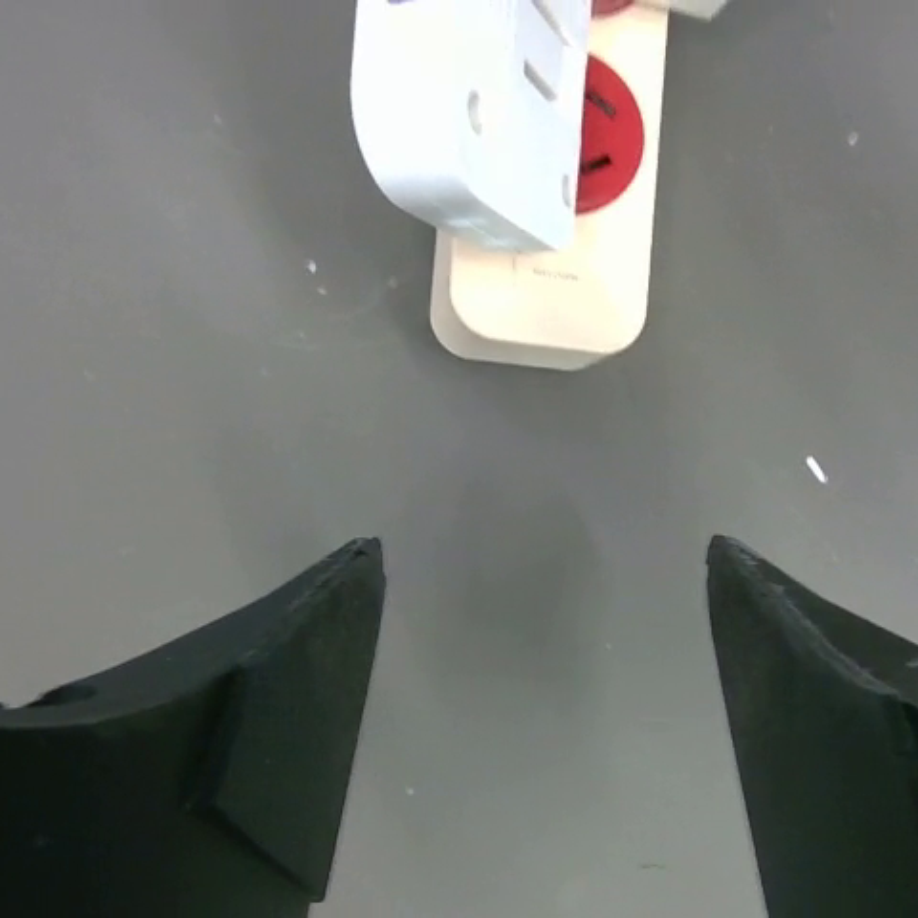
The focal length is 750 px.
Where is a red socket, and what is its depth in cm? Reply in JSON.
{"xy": [609, 134], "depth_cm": 15.8}
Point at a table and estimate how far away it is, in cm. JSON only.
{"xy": [911, 287], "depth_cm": 20.1}
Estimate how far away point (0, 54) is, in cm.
18.8
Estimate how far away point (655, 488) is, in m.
0.197
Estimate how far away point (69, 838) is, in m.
0.057
